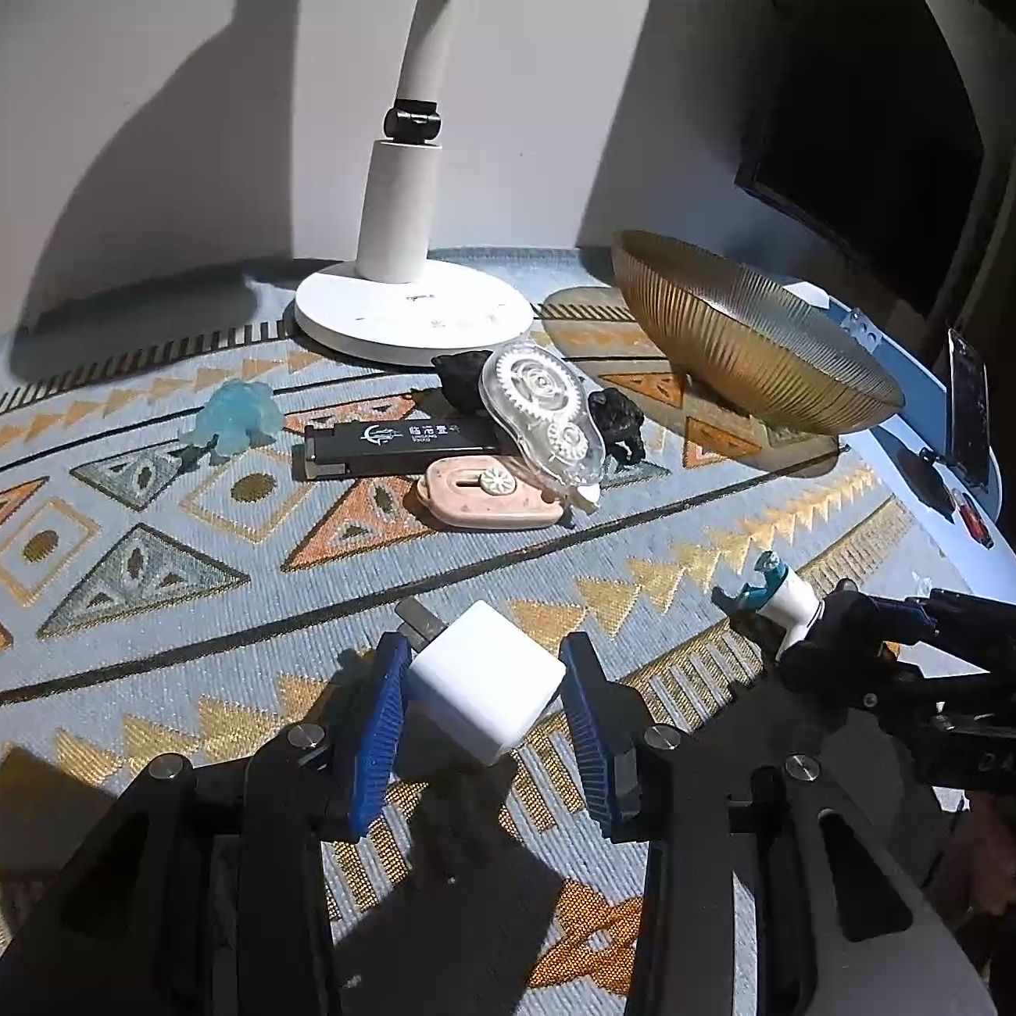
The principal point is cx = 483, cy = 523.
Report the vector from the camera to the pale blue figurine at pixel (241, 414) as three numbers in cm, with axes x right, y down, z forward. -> (-10.0, -4.5, 17.9)
